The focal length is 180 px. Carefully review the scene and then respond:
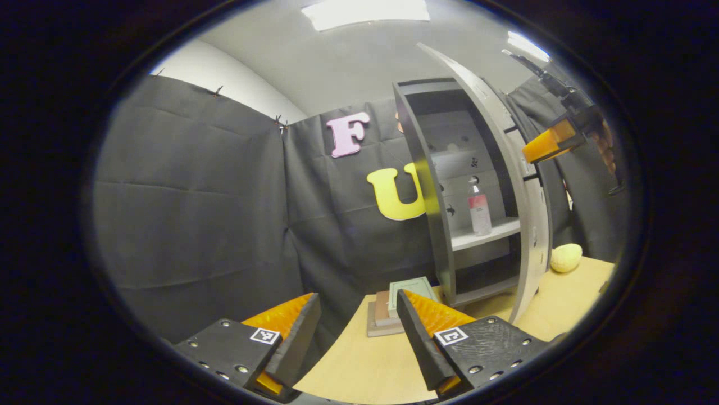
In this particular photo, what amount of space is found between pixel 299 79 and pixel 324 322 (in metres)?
3.228

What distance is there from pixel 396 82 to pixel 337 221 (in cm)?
86.2

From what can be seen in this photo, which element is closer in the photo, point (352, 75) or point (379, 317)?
point (379, 317)

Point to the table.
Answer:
(365, 360)

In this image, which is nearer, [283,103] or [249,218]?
[249,218]

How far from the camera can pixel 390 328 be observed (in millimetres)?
503

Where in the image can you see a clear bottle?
[479,208]

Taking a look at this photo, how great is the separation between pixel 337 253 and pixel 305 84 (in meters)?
2.699

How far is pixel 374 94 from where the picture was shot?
2467 mm

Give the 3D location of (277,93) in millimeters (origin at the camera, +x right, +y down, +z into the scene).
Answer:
(-1223, -1881, 2002)

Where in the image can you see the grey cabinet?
[427,185]

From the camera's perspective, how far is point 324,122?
4.048 feet

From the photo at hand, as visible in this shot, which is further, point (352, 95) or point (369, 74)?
point (352, 95)

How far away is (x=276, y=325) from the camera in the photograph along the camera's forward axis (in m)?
0.081

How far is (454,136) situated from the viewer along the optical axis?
753 mm

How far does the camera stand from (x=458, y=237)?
1.927ft

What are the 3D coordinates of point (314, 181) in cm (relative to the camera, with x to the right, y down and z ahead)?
(-28.2, -15.6, 110.8)

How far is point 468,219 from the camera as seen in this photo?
703mm

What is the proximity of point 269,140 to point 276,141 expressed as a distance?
0.073 metres

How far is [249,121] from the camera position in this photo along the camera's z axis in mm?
957
